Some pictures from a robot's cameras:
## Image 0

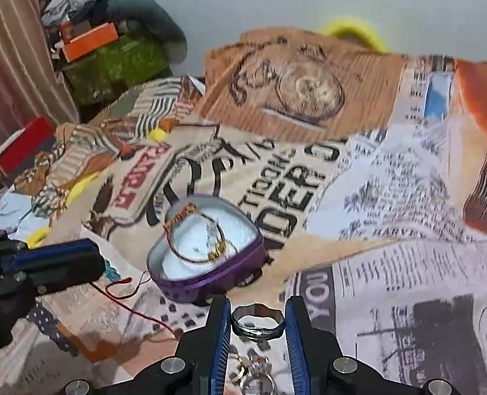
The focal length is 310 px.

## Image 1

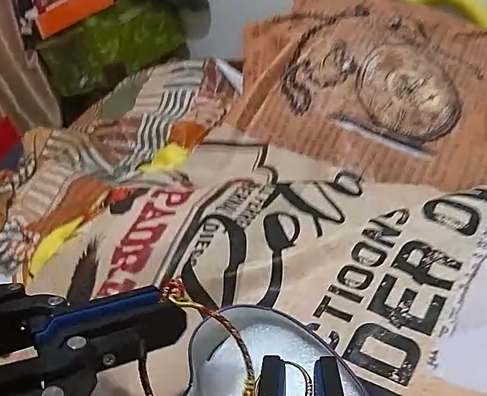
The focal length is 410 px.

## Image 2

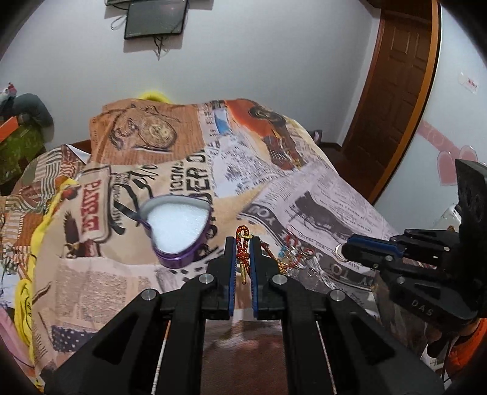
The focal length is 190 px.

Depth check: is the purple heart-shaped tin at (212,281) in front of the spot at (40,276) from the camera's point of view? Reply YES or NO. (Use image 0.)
NO
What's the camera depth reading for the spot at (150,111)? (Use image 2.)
It's roughly 21.0 inches from the lens.
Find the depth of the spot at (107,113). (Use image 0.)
Roughly 43.8 inches.
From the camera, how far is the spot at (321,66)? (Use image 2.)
The depth is 52.7 inches.
